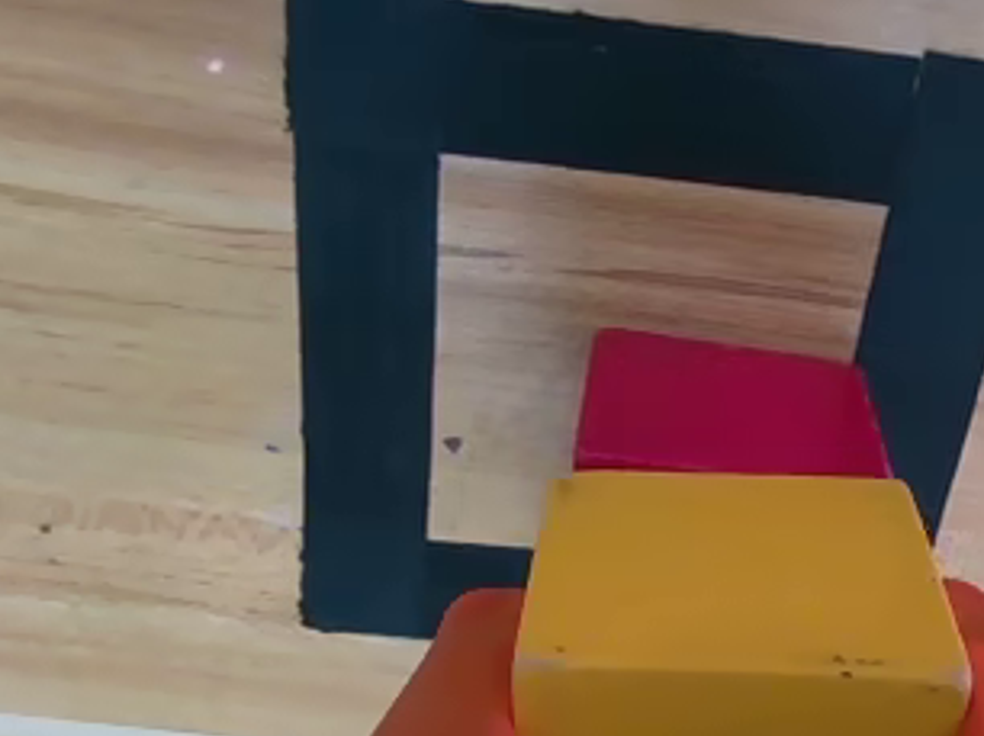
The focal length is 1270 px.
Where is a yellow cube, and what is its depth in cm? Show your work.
Location: (738, 673)
Endpoints: (514, 697), (961, 710)
Apparent size = √((961 - 514)² + (710 - 697)²) = 447 px
Physical size ≈ 4.1 cm
Depth = focal length · physical size / apparent size = 1270 · 4.1 / 447 = 11.6 cm
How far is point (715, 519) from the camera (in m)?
0.133
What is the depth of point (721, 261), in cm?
18.0
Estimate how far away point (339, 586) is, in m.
0.209
